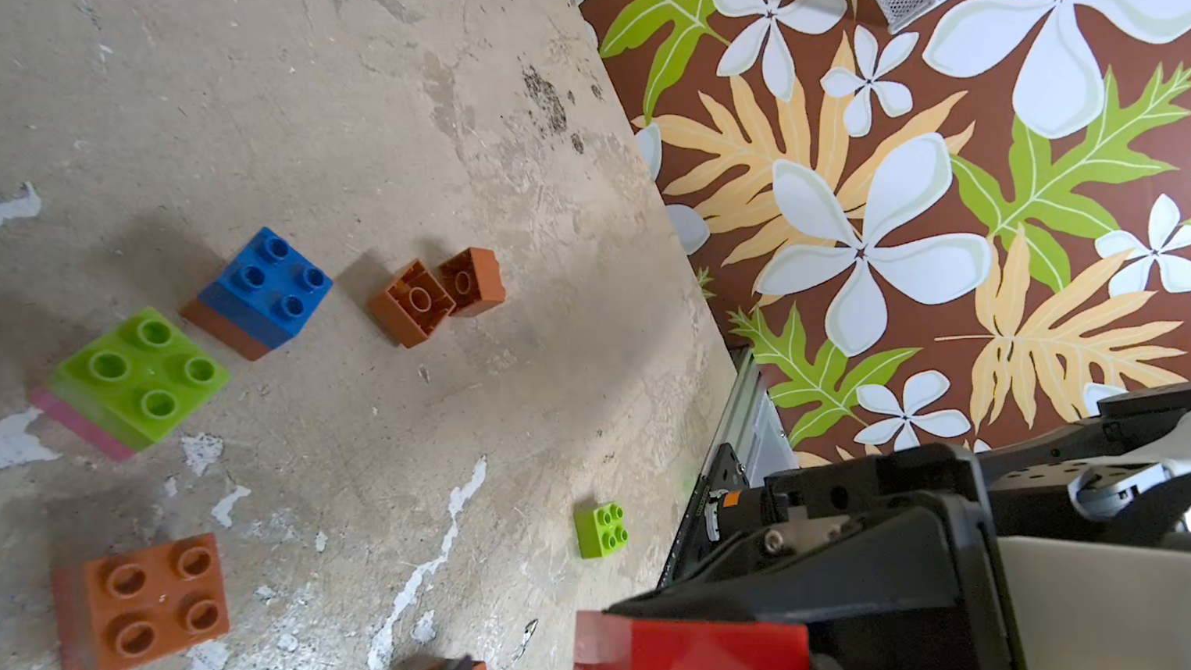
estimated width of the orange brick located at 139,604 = 1.2 inches
